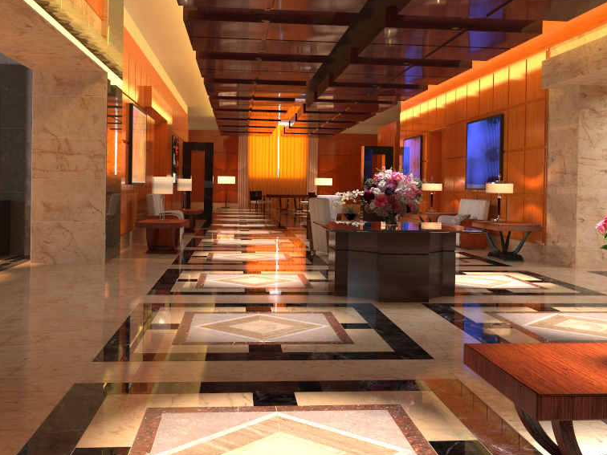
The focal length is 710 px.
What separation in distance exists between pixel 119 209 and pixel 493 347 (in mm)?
9288

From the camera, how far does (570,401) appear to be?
2.27m

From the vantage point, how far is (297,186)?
3472 centimetres

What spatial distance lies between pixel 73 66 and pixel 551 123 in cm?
737

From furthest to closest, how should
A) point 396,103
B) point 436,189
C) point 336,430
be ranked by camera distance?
point 396,103 → point 436,189 → point 336,430

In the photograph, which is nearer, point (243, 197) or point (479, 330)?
point (479, 330)

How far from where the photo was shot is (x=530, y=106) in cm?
1210

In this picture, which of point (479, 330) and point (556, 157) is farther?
point (556, 157)

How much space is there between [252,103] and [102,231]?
30.0ft

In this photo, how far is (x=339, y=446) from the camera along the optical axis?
327cm

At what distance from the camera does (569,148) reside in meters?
10.8

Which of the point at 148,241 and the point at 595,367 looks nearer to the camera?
the point at 595,367

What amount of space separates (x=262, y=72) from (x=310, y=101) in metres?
5.65

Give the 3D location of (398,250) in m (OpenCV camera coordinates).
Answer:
(0.97, 0.23, 7.24)

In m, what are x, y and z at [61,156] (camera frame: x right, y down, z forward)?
(-3.45, -1.01, 10.11)

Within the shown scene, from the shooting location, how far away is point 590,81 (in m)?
10.1

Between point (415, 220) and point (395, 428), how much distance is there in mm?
16811

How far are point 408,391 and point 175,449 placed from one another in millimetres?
1509

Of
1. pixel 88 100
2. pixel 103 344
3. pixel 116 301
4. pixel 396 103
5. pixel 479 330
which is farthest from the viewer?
pixel 396 103

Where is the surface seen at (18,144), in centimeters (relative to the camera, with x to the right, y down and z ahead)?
(-444, -130, 1106)

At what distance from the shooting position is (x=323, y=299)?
737cm

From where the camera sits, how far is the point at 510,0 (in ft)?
25.9

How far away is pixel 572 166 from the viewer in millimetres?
10670
